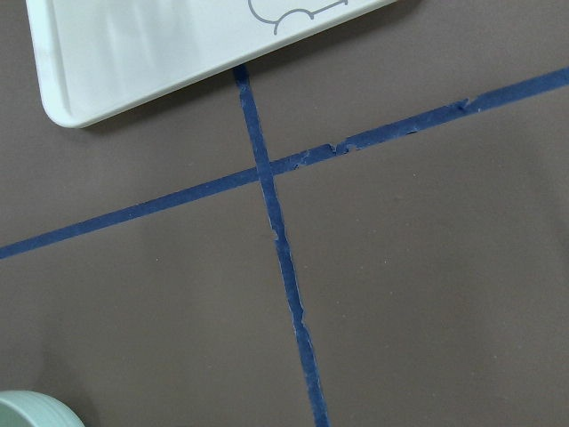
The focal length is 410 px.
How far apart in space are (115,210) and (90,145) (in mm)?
59

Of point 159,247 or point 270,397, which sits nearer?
point 270,397

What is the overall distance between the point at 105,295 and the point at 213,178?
0.130 m

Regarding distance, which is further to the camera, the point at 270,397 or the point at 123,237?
the point at 123,237

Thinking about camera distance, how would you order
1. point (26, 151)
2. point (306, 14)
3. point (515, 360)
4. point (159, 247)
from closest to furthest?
point (515, 360) < point (306, 14) < point (159, 247) < point (26, 151)

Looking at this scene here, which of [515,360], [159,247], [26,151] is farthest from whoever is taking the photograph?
[26,151]

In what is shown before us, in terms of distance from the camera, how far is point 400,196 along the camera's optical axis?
0.833 feet

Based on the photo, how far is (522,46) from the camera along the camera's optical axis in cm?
23.5

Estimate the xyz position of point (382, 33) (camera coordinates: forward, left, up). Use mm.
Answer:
(261, -62, 113)

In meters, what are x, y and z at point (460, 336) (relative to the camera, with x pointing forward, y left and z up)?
(0.240, -0.102, -0.073)

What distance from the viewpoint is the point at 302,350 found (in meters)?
0.270

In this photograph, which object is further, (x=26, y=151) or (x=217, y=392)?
(x=26, y=151)

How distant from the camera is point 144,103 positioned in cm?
31.6

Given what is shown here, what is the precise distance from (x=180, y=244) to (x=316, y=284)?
0.106 meters

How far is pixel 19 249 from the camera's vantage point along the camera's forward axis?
0.353m

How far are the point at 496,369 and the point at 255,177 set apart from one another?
18.8cm

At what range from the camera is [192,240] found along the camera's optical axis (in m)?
0.299

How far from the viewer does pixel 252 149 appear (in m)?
0.286

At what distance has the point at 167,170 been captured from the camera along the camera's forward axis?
30.8 cm

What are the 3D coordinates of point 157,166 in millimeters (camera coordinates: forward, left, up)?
(311, 97, 34)

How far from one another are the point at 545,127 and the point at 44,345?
39.5 centimetres

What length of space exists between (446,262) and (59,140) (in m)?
0.315

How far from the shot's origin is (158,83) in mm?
309
